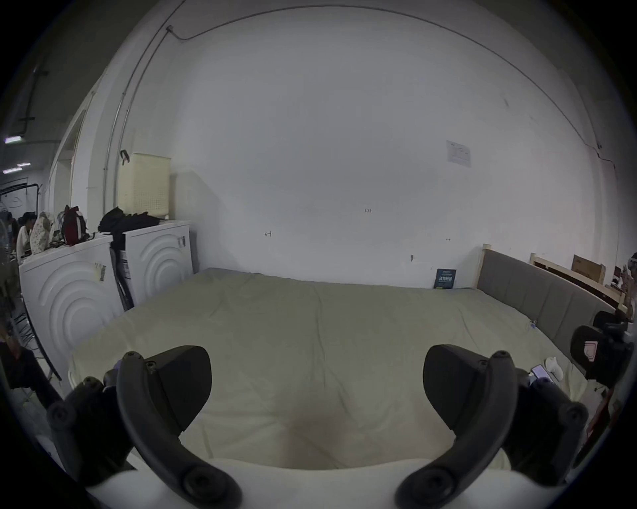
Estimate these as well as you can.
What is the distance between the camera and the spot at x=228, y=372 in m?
Approx. 0.418 m.
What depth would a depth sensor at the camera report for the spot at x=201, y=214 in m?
Approx. 1.253 m.
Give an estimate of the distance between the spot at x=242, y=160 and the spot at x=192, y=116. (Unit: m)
Approx. 0.750 m.
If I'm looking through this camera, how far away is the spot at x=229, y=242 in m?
Approx. 1.273 m.
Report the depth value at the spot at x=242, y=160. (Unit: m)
Approx. 1.141 m.
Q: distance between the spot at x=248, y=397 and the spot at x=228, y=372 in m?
Approx. 0.103 m.
